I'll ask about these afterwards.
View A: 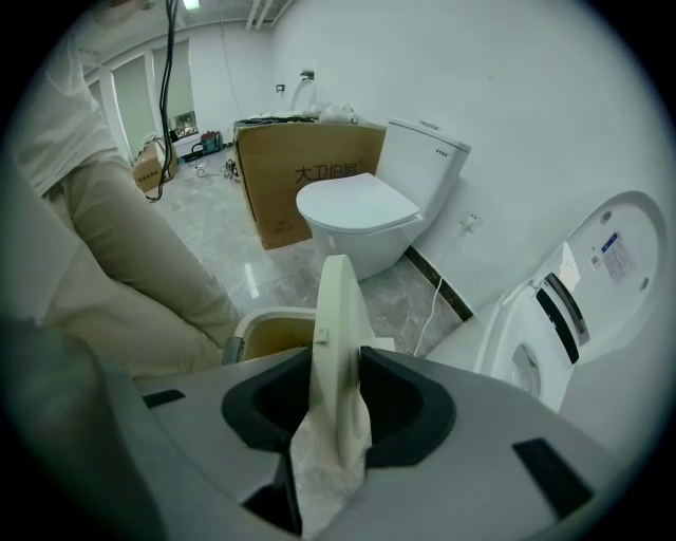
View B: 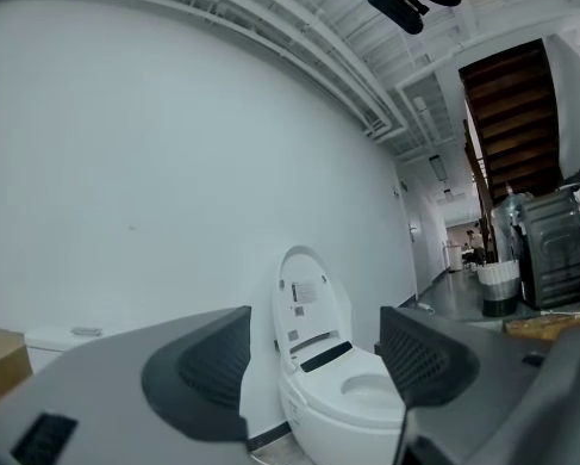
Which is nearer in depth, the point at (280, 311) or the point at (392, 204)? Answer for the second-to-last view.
The point at (280, 311).
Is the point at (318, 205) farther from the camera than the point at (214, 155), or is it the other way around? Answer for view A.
The point at (214, 155).
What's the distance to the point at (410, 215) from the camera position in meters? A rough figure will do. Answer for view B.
~2.43 metres.
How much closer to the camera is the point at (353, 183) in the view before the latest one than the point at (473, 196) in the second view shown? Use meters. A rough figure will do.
2.96 metres.
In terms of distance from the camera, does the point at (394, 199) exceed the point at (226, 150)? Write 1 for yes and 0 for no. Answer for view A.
0
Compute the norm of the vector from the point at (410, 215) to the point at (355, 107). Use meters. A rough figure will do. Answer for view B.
~1.82 metres.
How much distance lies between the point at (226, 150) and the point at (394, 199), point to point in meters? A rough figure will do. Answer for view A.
~3.68 metres.
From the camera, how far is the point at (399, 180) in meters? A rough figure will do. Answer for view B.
~2.43 metres.
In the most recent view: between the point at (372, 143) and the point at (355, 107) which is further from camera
The point at (372, 143).
